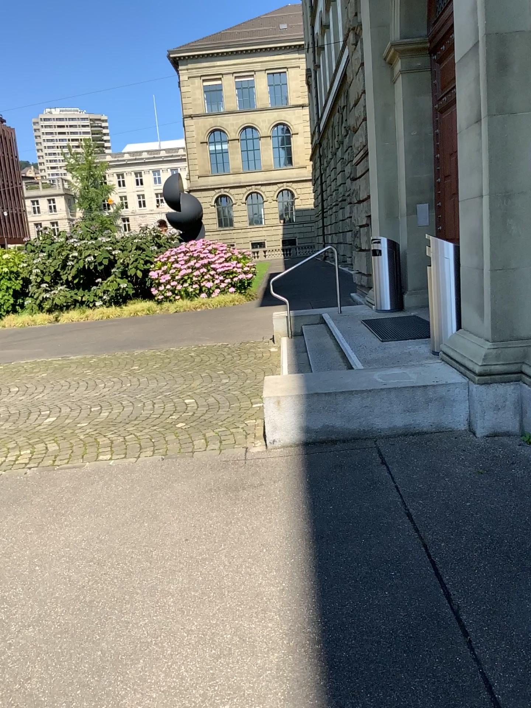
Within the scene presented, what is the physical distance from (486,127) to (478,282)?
1.06 metres

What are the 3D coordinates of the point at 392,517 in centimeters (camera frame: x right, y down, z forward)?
(69, 92, 316)

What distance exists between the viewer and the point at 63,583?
2850 millimetres

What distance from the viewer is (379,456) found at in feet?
13.1

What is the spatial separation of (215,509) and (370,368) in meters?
1.92

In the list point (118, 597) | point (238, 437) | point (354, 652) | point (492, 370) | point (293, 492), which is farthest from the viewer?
point (238, 437)

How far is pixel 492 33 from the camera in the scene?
157 inches

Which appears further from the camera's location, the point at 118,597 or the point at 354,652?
the point at 118,597

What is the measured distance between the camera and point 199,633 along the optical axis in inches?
94.9

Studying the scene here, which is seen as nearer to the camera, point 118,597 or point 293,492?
point 118,597

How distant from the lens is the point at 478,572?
2.60 meters

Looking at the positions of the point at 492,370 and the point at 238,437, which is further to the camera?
the point at 238,437

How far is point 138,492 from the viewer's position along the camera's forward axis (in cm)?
383

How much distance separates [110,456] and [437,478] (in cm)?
259

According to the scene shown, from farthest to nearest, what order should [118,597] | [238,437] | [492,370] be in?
[238,437] → [492,370] → [118,597]

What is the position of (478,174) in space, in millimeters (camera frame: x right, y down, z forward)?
(1522, -1222, 4195)

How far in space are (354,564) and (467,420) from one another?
5.95 feet

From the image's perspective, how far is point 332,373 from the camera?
4602 millimetres

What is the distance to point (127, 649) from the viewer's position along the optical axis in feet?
7.70

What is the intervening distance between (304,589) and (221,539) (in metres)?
0.66

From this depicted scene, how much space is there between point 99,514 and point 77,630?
1096 millimetres

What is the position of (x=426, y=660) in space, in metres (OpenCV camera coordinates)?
(0.58, 1.13, 2.12)

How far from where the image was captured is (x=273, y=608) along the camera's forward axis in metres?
2.52
